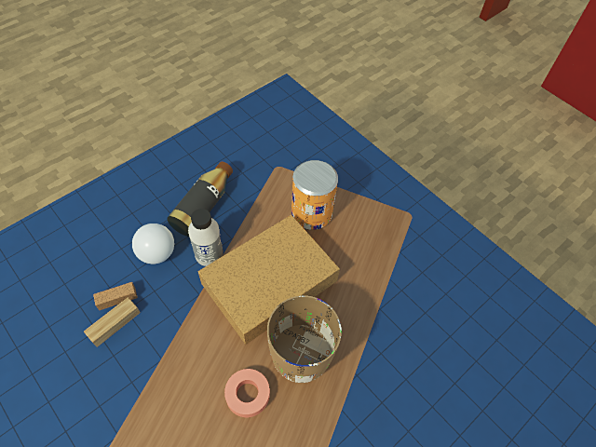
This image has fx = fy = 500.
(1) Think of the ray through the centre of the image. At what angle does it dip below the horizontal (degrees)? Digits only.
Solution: 57
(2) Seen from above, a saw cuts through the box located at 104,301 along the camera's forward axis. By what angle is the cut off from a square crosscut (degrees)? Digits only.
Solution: 22
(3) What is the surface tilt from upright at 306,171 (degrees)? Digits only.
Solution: 90
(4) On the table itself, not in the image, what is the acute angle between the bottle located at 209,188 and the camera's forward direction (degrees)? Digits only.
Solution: 24
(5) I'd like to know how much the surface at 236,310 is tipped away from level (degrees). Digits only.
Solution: 0
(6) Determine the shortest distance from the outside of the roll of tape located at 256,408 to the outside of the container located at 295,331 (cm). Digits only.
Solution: 2.2
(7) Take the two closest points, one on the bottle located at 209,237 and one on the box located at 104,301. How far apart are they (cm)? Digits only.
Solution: 10.7
